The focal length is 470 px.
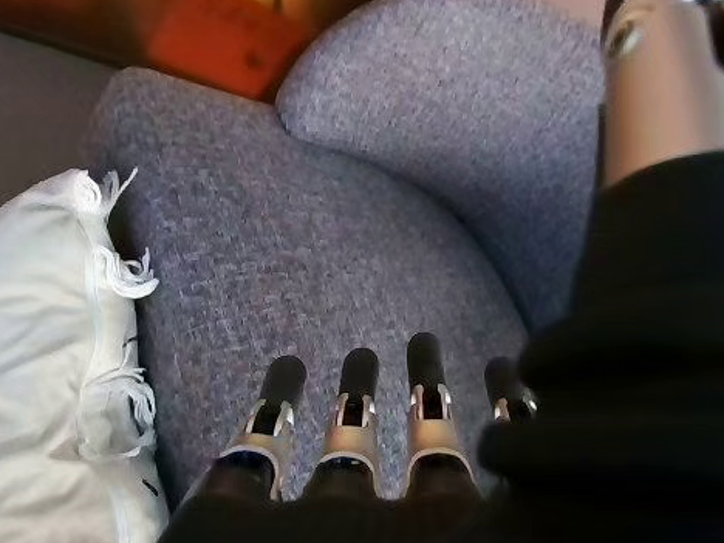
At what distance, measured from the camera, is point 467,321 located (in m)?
0.647

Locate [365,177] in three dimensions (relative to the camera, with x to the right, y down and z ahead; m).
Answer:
(0.007, -0.136, 0.678)

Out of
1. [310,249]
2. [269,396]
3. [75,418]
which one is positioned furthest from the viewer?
[310,249]

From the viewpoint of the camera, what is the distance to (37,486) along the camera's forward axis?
32.8cm

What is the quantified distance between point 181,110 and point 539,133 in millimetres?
524

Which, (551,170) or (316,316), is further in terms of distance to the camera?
(551,170)

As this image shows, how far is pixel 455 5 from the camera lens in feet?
1.918

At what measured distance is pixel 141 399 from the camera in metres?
0.420

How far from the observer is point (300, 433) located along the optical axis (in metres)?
0.397

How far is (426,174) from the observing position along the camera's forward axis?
76.5 centimetres

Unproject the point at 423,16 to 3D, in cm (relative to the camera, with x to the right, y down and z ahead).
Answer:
(7.7, -31.9, 57.6)

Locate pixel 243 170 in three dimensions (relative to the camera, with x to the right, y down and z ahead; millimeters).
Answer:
(-126, -108, 513)

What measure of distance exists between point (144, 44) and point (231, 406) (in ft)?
3.154

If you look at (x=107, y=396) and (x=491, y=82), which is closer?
(x=107, y=396)

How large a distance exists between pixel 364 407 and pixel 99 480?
31.2 centimetres

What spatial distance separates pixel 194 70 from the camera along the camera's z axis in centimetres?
113.8

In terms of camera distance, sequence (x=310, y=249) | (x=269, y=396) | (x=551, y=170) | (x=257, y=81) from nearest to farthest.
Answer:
1. (x=269, y=396)
2. (x=310, y=249)
3. (x=551, y=170)
4. (x=257, y=81)

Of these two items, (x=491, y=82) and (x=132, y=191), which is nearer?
(x=132, y=191)

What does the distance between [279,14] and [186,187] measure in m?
0.818

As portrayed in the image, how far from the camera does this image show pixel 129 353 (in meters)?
0.414

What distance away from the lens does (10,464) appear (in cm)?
32.8

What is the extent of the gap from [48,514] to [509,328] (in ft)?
1.963

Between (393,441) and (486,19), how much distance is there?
538 mm
